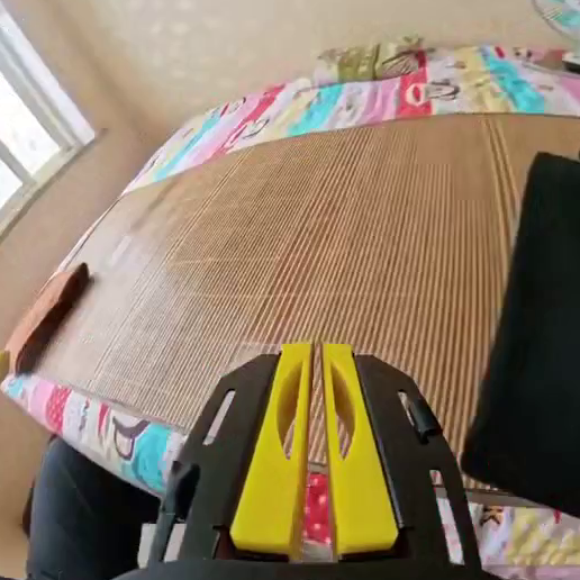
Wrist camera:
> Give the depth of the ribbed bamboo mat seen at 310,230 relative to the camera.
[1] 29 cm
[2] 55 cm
[2]
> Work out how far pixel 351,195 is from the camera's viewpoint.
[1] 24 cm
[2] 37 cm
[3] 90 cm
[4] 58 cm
[4]
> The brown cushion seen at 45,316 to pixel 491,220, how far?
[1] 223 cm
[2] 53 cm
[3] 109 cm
[3]
